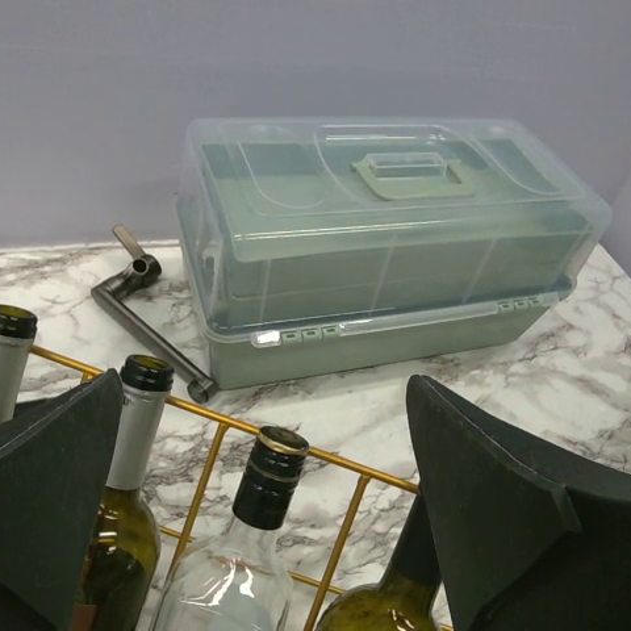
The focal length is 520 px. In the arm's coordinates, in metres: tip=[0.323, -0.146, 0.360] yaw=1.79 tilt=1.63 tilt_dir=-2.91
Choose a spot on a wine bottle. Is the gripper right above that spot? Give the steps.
Wine bottle: at (232, 584)
Going straight down, the gripper lands at: (220, 569)
Error right in the picture: about 0.006 m
Error up in the picture: about -0.006 m
Picture right, in the arm's axes = (cos(yaw), sin(yaw)) = (cos(1.79), sin(1.79)) = (-0.217, 0.976)
Picture up, in the arm's axes = (-sin(yaw), cos(yaw)) = (-0.976, -0.217)
Move = error right * picture right + error up * picture up = 0.006 * (-0.217, 0.976) + (-0.006) * (-0.976, -0.217) = (0.005, 0.007) m
New position = tip + move = (0.323, -0.146) + (0.005, 0.007) = (0.328, -0.139) m
Distance to move = sqrt(0.005^2 + 0.007^2) = 0.009 m
Lined up (within 0.02 m)? 0.009 < 0.02, so yes
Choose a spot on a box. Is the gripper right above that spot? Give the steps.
Box: at (349, 243)
Going straight down, the gripper lands at: (220, 569)
Error right in the picture: about 0.081 m
Error up in the picture: about 0.253 m
Picture right, in the arm's axes = (cos(yaw), sin(yaw)) = (cos(1.79), sin(1.79)) = (-0.217, 0.976)
Picture up, in the arm's axes = (-sin(yaw), cos(yaw)) = (-0.976, -0.217)
Move = error right * picture right + error up * picture up = 0.081 * (-0.217, 0.976) + 0.253 * (-0.976, -0.217) = (-0.265, 0.024) m
New position = tip + move = (0.323, -0.146) + (-0.265, 0.024) = (0.058, -0.122) m
Distance to move = sqrt((-0.265)^2 + 0.024^2) = 0.266 m
Lined up (within 0.02 m)? 0.266 >= 0.02, so no
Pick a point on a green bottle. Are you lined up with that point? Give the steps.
Green bottle: at (397, 604)
Going straight down, the gripper lands at: (220, 569)
Error right in the picture: about 0.090 m
Error up in the picture: about -0.014 m
Picture right, in the arm's axes = (cos(yaw), sin(yaw)) = (cos(1.79), sin(1.79)) = (-0.217, 0.976)
Picture up, in the arm's axes = (-sin(yaw), cos(yaw)) = (-0.976, -0.217)
Move = error right * picture right + error up * picture up = 0.090 * (-0.217, 0.976) + (-0.014) * (-0.976, -0.217) = (-0.006, 0.091) m
New position = tip + move = (0.323, -0.146) + (-0.006, 0.091) = (0.317, -0.055) m
Distance to move = sqrt((-0.006)^2 + 0.091^2) = 0.091 m
Lined up (within 0.02 m)? 0.091 >= 0.02, so no
